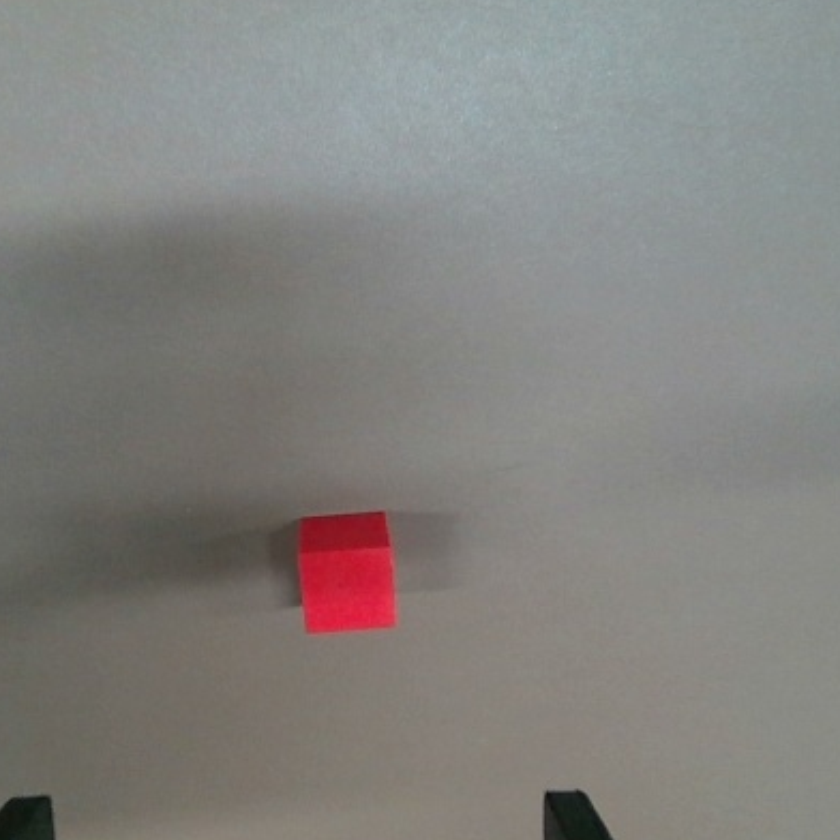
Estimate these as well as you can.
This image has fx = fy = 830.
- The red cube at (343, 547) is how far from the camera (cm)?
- Roughly 31.2 centimetres from the viewpoint.
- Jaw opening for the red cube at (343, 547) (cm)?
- About 3.5 centimetres across.
